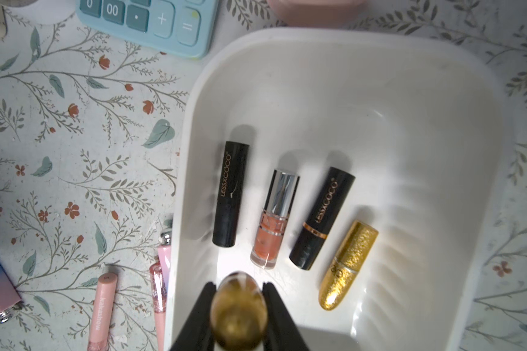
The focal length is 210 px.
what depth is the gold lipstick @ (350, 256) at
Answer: 6.4in.
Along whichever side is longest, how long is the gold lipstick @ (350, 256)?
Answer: 2.9in.
